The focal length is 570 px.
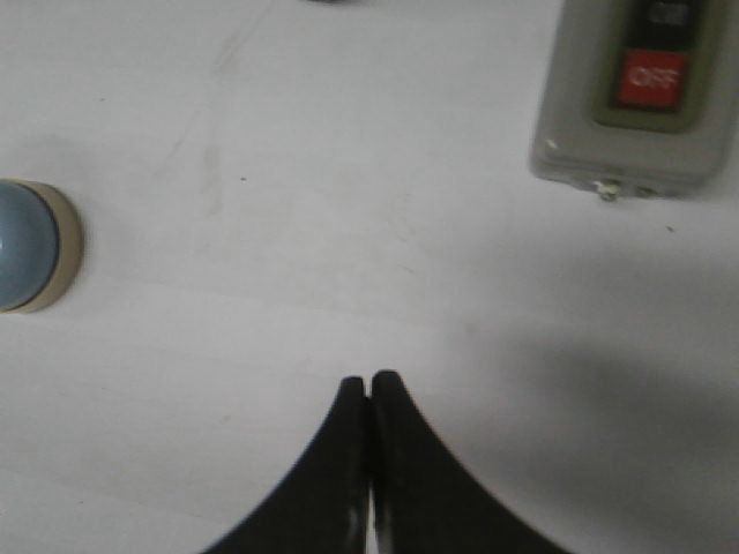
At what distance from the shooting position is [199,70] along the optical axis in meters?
0.266

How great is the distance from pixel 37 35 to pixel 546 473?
1.023ft

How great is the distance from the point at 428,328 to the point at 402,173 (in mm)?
70

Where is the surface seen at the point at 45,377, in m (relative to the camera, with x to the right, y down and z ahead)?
(-0.154, 0.055, 0.277)

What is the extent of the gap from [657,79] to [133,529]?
0.288 meters

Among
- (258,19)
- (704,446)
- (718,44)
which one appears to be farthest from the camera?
(258,19)

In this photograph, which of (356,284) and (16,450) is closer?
(356,284)

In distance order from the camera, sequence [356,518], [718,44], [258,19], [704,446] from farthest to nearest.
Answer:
[258,19] > [704,446] > [718,44] > [356,518]

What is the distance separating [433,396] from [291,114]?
0.466 feet

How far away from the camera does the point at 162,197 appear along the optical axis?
269mm

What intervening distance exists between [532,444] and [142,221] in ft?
0.669

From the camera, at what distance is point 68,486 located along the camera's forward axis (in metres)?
0.275

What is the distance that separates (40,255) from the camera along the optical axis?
10.02 inches

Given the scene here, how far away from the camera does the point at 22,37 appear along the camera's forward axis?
0.279 m

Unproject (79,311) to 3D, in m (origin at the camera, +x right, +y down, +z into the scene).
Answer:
(-0.137, 0.023, 0.275)

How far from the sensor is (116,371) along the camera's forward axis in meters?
0.272

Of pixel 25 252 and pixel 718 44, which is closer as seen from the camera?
pixel 718 44

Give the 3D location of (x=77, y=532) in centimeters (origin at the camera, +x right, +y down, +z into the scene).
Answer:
(-13.7, 12.8, 27.4)

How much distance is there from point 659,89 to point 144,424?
25.4cm

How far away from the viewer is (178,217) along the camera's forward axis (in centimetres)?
26.8

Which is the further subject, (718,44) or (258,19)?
(258,19)

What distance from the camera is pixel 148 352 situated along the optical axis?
0.269 m

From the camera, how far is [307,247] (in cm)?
25.9
